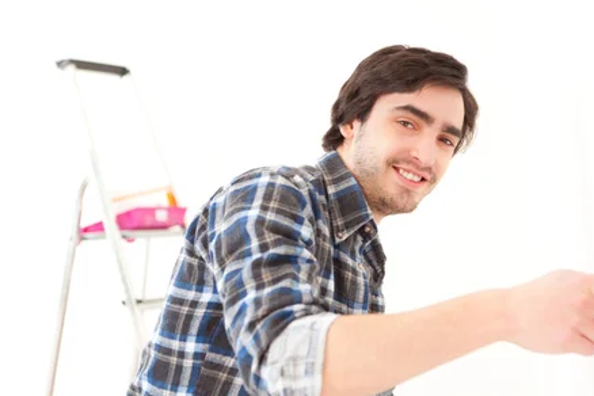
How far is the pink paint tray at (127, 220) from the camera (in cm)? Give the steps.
Endpoints: (81, 227), (184, 223)
Real size ≈ 29.1 cm
Size in the image = √((184 − 81)² + (227 − 223)²) = 103 px
Focal length ≈ 790 px
Depth = focal length × real size / size in the image = 790 × 29.1 / 103 = 223.2 cm
